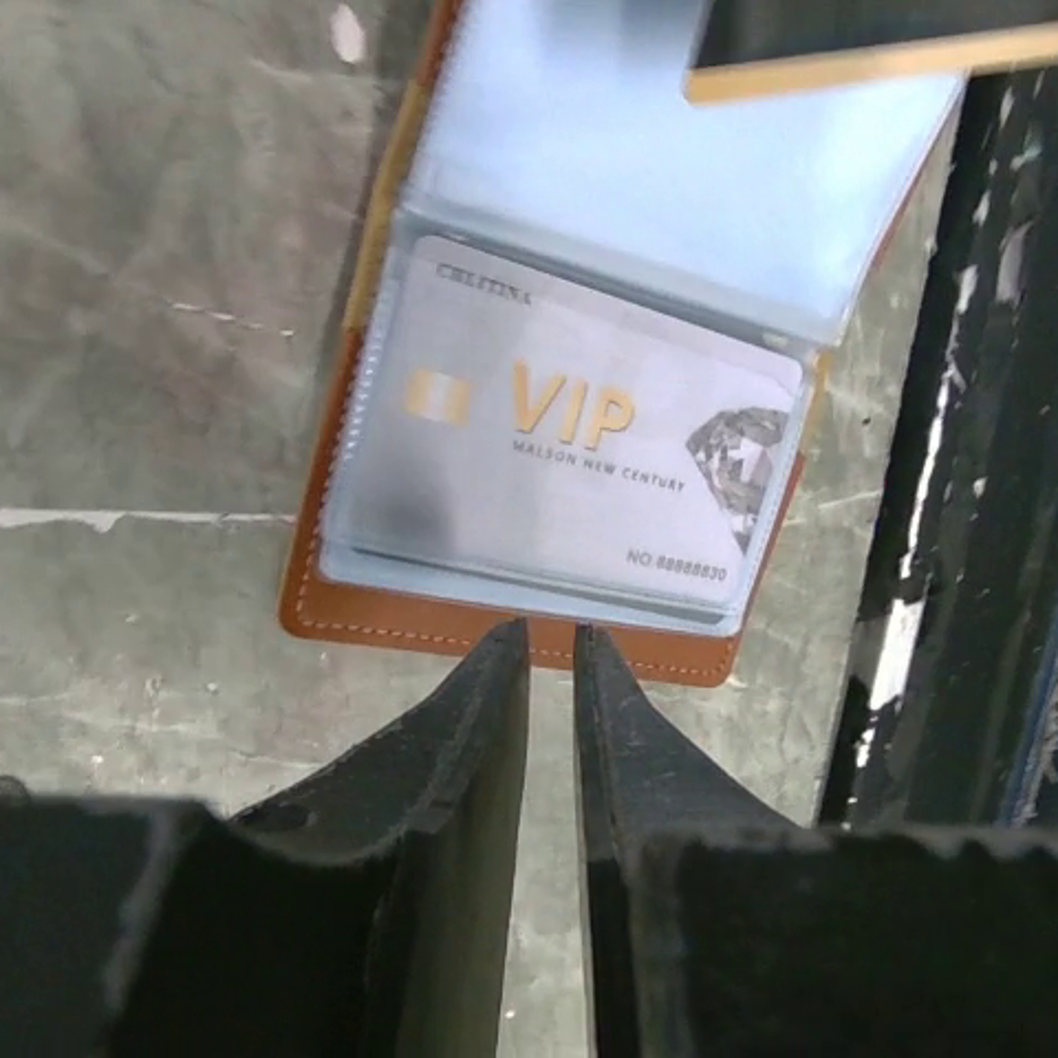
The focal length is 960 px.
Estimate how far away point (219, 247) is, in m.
0.160
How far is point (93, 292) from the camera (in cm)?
15.4
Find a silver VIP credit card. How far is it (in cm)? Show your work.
Pixel: (569, 457)
Endpoints: (521, 581), (618, 298)
Apparent size = √((618 − 521)² + (581 − 298)²) = 299 px
True size ≈ 5.8 cm
Distance = focal length × true size / apparent size = 960 × 5.8 / 299 = 18.6 cm
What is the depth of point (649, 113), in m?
0.167
